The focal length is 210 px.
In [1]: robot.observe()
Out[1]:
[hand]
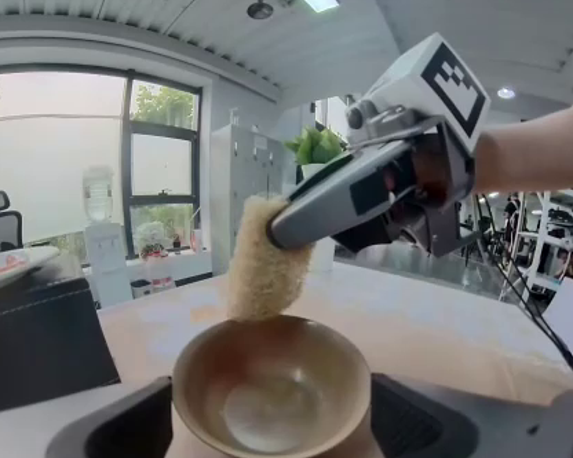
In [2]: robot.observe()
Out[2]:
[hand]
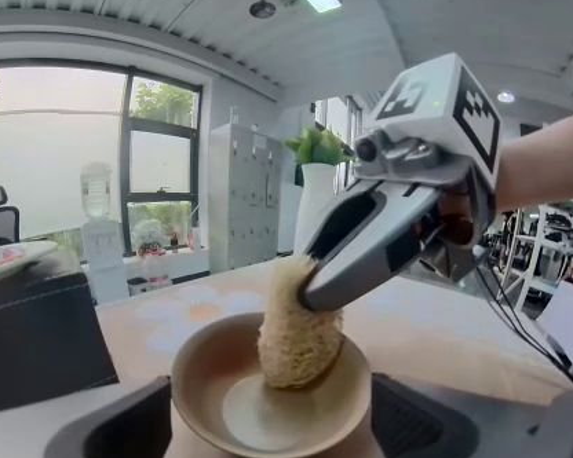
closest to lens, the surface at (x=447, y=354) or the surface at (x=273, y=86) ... the surface at (x=447, y=354)
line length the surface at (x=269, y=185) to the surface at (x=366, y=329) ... 8.6 feet
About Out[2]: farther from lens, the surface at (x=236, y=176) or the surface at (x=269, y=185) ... the surface at (x=269, y=185)
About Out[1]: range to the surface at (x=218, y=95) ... 8.3 feet
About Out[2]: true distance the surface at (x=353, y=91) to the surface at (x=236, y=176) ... 6.5 feet
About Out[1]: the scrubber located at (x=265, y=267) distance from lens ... 0.4 feet
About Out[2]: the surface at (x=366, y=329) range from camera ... 0.8 feet
